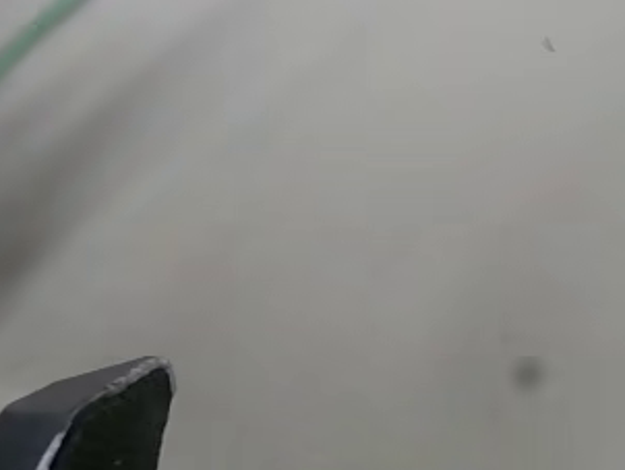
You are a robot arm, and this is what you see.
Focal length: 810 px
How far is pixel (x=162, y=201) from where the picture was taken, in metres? About 0.211 m
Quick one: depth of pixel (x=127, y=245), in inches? About 8.0 in
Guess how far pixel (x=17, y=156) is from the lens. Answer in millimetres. About 236 mm
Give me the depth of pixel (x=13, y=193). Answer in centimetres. About 22.5 cm
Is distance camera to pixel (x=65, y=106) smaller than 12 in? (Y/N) Y
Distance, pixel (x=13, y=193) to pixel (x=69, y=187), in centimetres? About 1.6 cm
